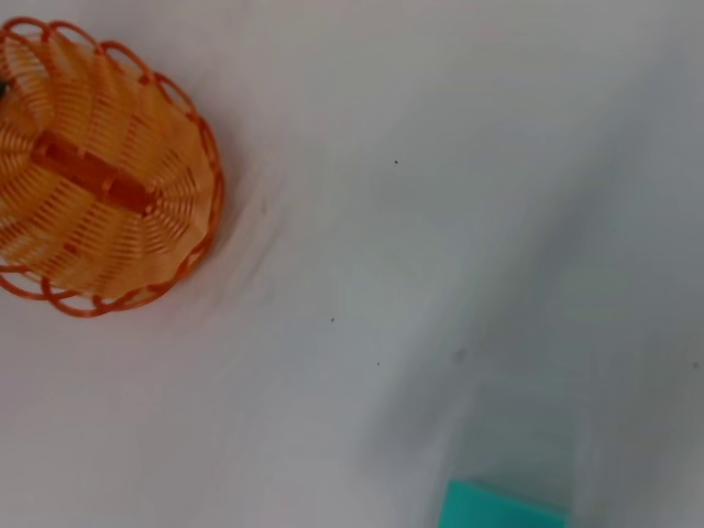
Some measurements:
distance camera to the surface at (443, 89): 23.1 centimetres
camera proximity the surface at (647, 362) vs the surface at (39, 392): the surface at (647, 362)
camera-to-surface at (230, 325) distance: 23.8 centimetres
sensor-to-surface at (431, 363) distance: 22.7 centimetres
measured distance the surface at (482, 166) to the surface at (39, 392): 17.8 centimetres
the surface at (208, 31) ↔ the surface at (647, 362) distance: 18.8 centimetres
lens-to-surface at (208, 31) distance: 25.2 centimetres
